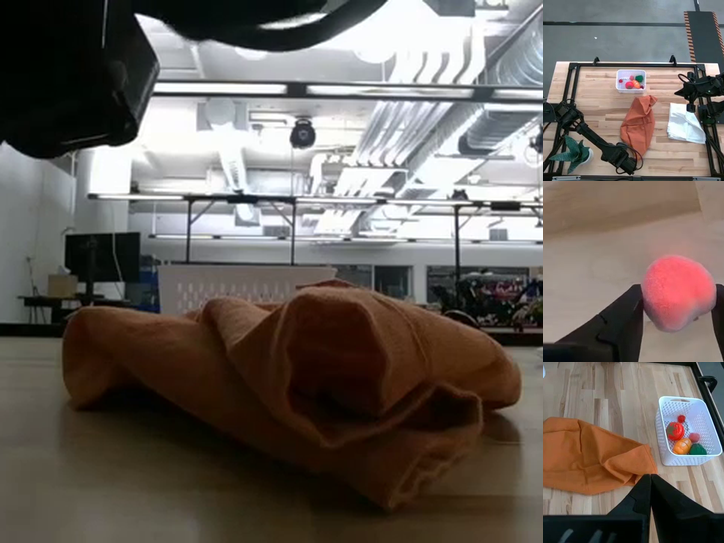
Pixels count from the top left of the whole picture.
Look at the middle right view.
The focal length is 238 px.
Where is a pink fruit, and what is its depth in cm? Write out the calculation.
Location: (678, 292)
Edge pixels: (657, 259), (694, 319)
Apparent span = √((694 − 657)² + (319 − 259)²) = 70 px
Actual span ≈ 3.0 cm
Depth = focal length × actual span ÷ apparent span = 238 × 3.0 ÷ 70 = 10.2 cm
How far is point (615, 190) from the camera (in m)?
0.101
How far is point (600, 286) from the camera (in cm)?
12.2
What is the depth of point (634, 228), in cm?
10.9
